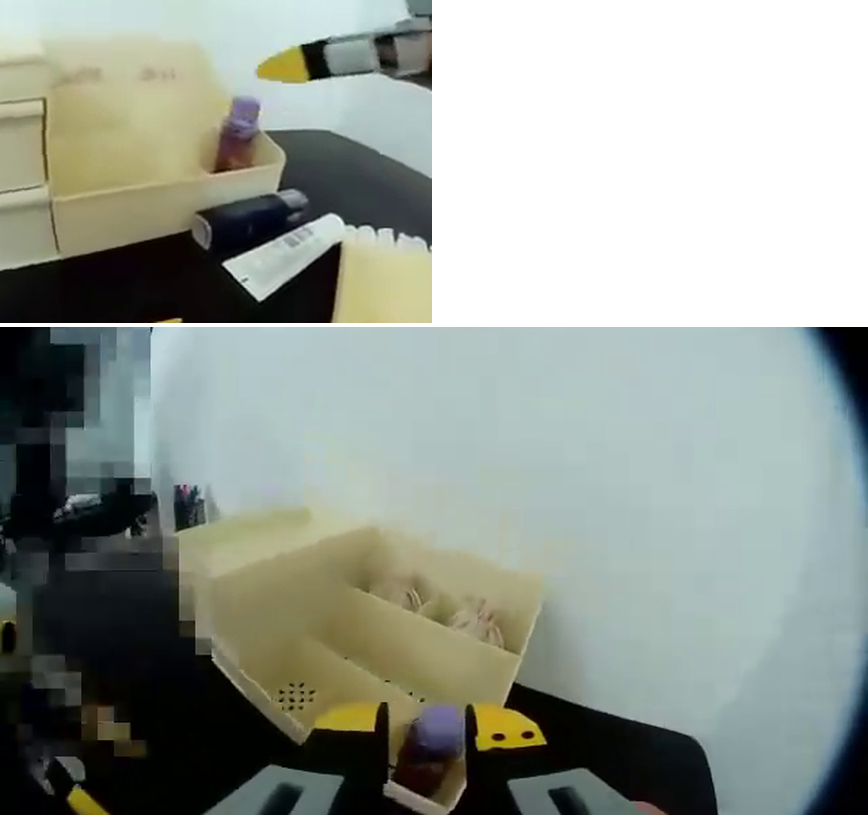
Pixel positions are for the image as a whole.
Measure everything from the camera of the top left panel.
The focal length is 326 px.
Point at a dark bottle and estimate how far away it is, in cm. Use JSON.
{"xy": [250, 219], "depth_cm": 27.2}
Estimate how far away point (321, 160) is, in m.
0.518
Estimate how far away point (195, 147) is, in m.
0.320
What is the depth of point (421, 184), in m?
0.522
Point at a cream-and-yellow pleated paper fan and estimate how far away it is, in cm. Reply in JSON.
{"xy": [403, 317], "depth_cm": 20.9}
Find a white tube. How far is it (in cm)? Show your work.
Position in the image: (285, 256)
Opposite edges: (281, 236), (299, 274)
Size in pixels = √((299 − 281)² + (274 − 236)²) = 42 px
Real size ≈ 3.4 cm
Depth = focal length × real size ÷ size in pixels = 326 × 3.4 ÷ 42 = 26.4 cm
